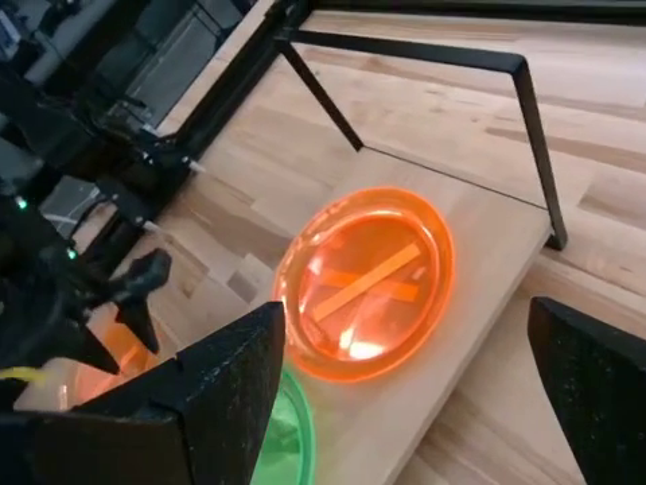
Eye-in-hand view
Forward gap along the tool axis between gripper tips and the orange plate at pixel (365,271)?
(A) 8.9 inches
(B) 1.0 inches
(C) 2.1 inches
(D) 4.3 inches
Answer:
A
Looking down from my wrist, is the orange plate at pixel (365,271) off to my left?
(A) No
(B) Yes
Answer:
B
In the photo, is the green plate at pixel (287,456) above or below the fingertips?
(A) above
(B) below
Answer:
B
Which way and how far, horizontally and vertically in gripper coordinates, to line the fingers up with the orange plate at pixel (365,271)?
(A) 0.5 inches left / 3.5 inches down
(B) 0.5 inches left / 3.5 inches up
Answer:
A
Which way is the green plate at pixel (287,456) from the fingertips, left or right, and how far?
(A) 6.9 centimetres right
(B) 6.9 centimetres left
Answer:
B
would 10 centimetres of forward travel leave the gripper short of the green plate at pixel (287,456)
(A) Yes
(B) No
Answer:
A
